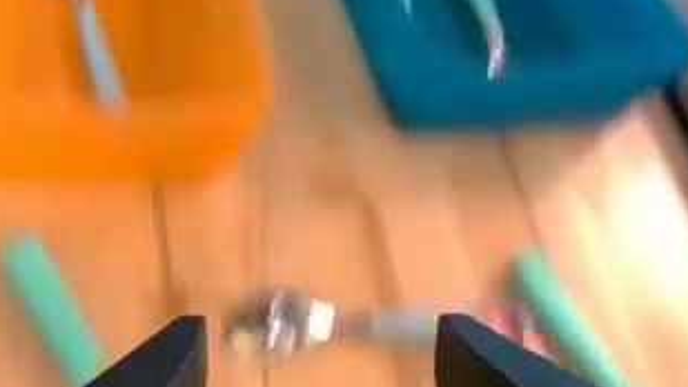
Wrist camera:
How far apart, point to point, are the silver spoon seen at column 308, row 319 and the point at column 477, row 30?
26.4cm
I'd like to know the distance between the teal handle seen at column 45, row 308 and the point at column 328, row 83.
22.0cm
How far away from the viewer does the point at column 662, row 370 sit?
39.5cm
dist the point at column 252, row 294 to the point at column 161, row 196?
7.1cm
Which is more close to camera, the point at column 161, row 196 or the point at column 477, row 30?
the point at column 161, row 196
